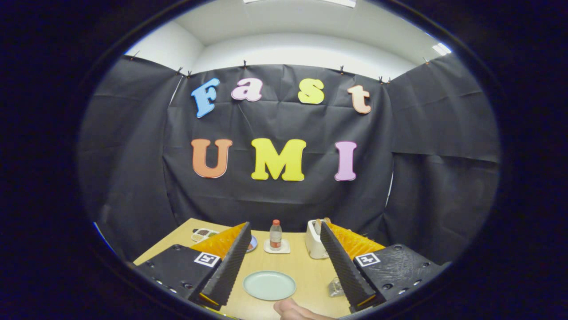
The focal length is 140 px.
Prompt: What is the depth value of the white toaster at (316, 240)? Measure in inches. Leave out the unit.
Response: 20.8

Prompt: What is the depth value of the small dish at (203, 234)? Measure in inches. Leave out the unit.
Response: 25.0

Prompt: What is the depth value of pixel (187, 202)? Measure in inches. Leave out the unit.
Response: 34.1

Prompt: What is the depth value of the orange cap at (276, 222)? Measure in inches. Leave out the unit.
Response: 23.3

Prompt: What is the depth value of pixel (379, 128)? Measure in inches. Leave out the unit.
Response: 35.5

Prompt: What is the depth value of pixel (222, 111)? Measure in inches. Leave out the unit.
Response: 34.8

